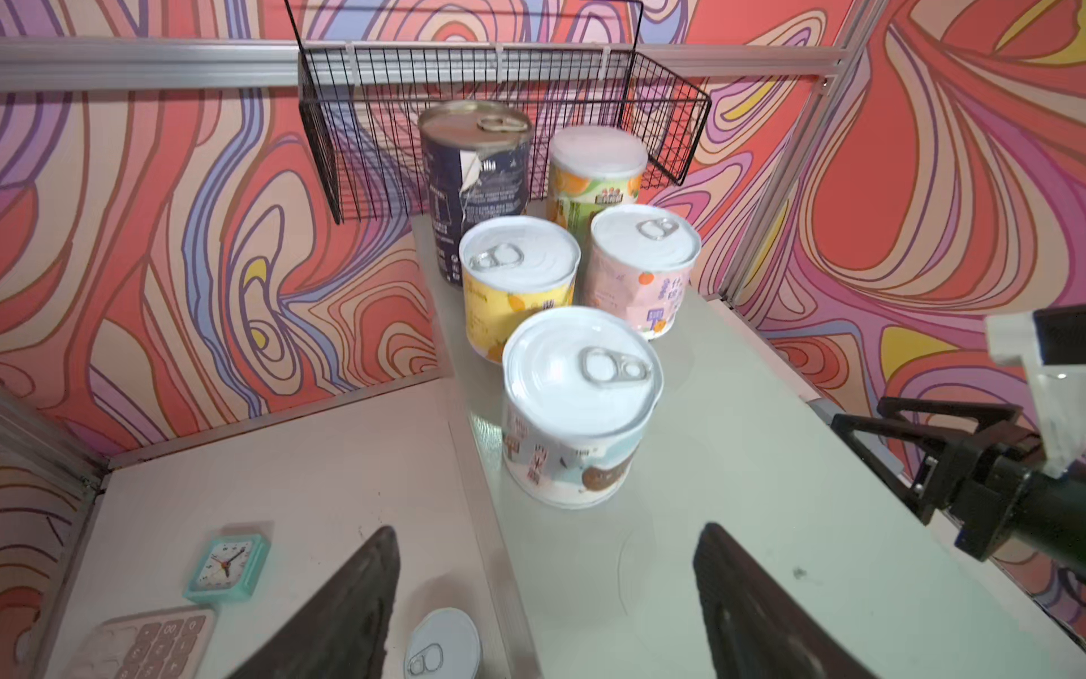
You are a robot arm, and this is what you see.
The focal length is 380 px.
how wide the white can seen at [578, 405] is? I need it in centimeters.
Roughly 6.5 cm.
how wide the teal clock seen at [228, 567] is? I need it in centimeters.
Roughly 7.2 cm.
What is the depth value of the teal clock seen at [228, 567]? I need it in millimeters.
Roughly 445 mm.
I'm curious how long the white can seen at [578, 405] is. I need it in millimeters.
Roughly 97 mm.
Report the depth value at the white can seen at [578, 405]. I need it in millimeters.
Roughly 165 mm.
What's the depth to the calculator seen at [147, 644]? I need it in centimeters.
Roughly 40.2 cm.
